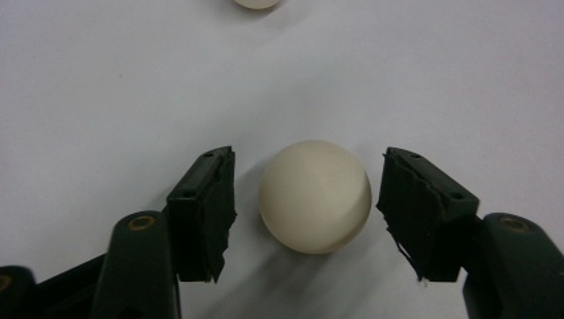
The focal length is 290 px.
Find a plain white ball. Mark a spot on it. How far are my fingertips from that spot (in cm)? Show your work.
Where the fingertips would meet: pixel (306, 178), depth ≈ 11.4 cm
Plain white ball: pixel (314, 192), depth ≈ 8.1 cm
Ahead = object depth - fingertip depth = 8.1 - 11.4 = -3.3 cm
Right of the fingertips ≈ -0.1 cm
Down from the fingertips ≈ 0.2 cm
Straight-line distance = √(ahead² + right² + down²) = √((-3.3)² + (-0.1)² + 0.2²) = 3.3 cm
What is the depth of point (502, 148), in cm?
13.8
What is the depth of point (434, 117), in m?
0.14
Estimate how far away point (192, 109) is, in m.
0.14
